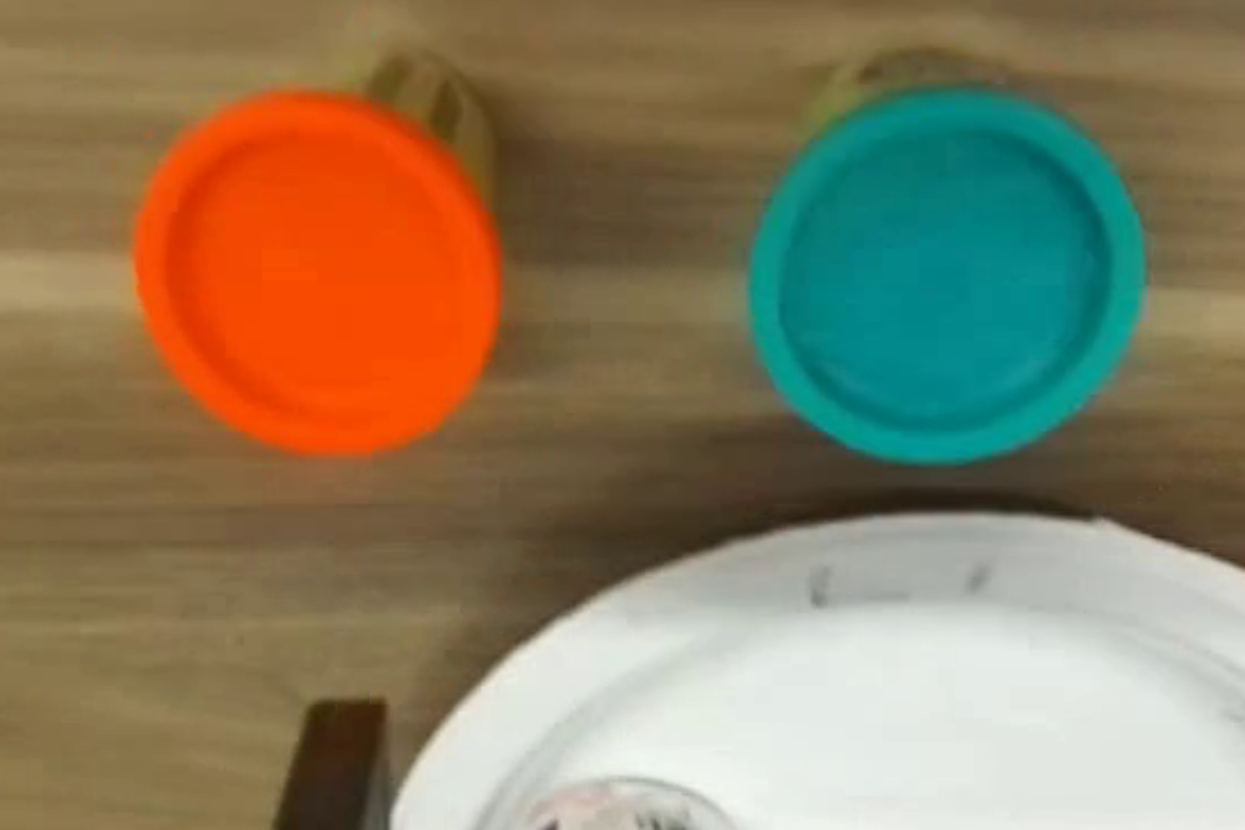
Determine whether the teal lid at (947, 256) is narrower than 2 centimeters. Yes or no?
no
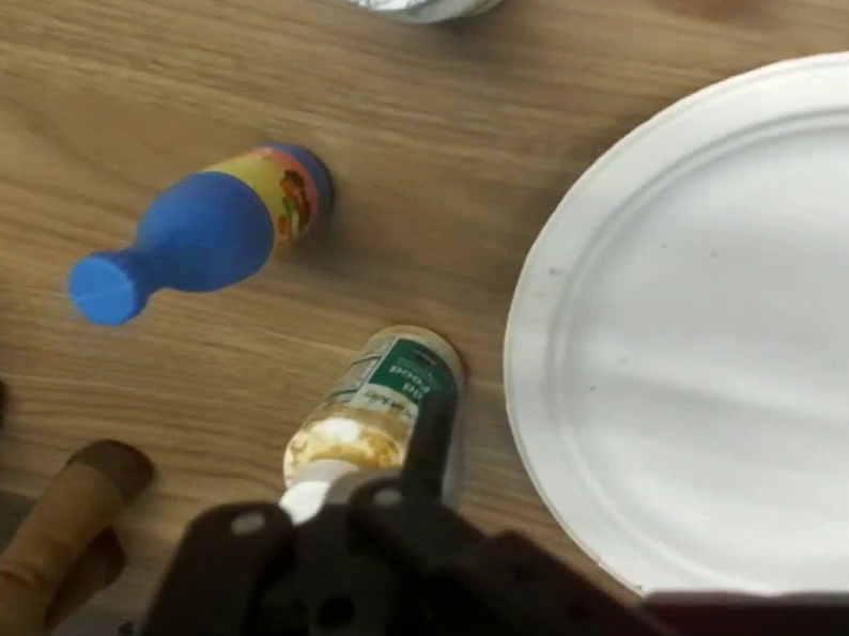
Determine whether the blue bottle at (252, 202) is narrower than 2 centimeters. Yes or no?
no
